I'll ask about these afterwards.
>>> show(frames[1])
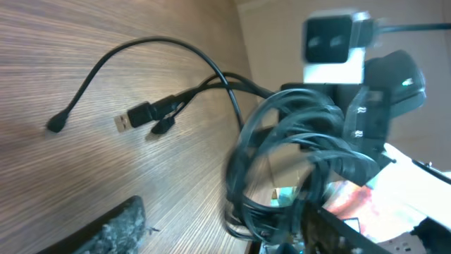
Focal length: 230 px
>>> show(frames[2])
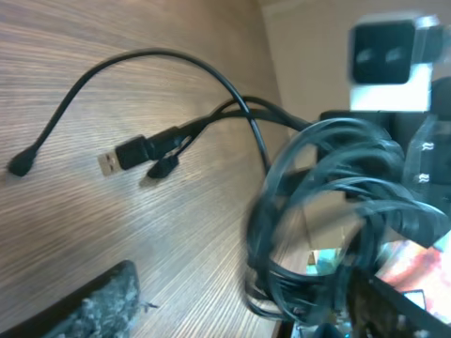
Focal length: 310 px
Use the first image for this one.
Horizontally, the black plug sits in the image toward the left.
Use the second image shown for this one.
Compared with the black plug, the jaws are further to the right in the image.
